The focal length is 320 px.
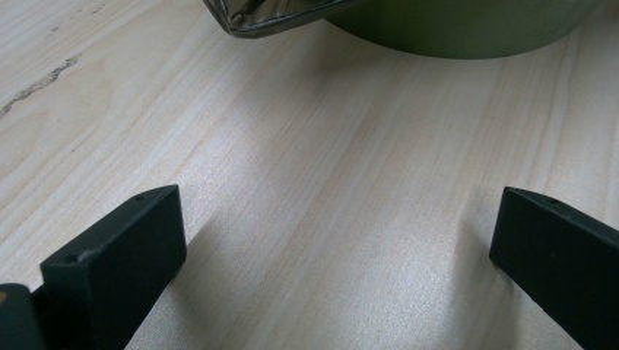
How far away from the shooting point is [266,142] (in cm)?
11.5

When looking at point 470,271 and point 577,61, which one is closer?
point 470,271

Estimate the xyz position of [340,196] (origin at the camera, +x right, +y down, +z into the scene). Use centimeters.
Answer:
(1.0, 0.7, 10.6)

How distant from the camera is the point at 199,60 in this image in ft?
0.43

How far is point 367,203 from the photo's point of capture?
0.342ft

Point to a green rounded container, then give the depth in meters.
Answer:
[467, 28], 0.120 meters

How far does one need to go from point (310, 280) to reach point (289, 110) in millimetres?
63

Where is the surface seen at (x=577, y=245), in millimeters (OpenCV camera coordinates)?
(53, 14, 63)

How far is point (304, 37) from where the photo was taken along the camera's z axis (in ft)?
0.46

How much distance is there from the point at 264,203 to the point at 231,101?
45mm

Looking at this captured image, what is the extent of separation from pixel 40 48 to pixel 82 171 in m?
0.07

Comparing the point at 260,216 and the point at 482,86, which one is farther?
the point at 482,86

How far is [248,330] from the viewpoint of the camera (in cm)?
8.7

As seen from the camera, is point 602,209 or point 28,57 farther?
point 28,57

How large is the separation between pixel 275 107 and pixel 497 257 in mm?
90

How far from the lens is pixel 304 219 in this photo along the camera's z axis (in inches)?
4.01

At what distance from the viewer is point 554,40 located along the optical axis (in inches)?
5.37

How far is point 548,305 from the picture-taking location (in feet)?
0.23
